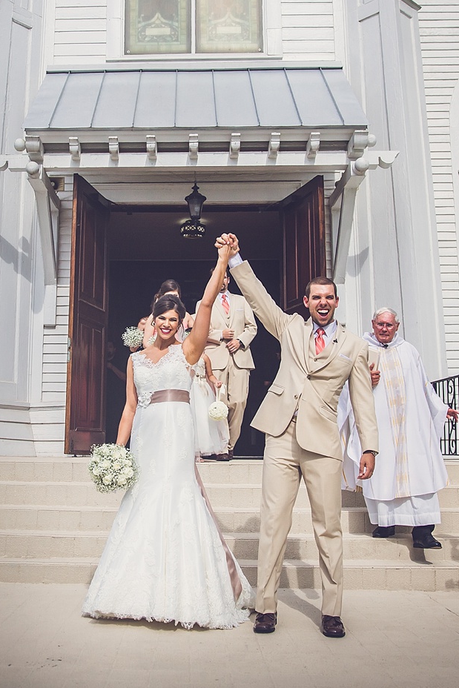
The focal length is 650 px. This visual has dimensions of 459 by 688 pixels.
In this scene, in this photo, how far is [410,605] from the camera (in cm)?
473

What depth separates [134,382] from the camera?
458cm

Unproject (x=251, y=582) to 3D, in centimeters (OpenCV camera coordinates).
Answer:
(17, 186, 510)

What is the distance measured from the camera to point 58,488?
240 inches

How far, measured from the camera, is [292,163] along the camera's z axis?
299 inches

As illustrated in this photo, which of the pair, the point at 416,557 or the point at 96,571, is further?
the point at 416,557

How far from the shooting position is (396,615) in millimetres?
4456

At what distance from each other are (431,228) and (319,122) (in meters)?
2.95

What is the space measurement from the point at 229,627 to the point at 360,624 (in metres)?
0.87

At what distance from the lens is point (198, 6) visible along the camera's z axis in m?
9.40

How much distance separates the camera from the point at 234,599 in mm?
4280

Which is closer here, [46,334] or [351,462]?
[351,462]

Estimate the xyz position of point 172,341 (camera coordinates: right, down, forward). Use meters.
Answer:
(-0.40, -0.02, 4.55)

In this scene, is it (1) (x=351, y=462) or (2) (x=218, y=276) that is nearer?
(2) (x=218, y=276)

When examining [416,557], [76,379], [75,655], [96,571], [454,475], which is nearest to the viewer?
[75,655]

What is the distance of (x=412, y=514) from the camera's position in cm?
547

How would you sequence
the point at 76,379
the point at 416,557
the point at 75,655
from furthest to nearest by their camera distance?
1. the point at 76,379
2. the point at 416,557
3. the point at 75,655

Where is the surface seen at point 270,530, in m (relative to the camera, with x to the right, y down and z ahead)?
(0.25, 1.16, 4.06)

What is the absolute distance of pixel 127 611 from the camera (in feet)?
13.0

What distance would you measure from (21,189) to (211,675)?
7196 millimetres

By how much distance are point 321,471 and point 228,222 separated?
26.1 ft

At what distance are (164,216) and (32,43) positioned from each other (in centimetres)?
331

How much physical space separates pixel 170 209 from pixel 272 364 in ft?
18.5
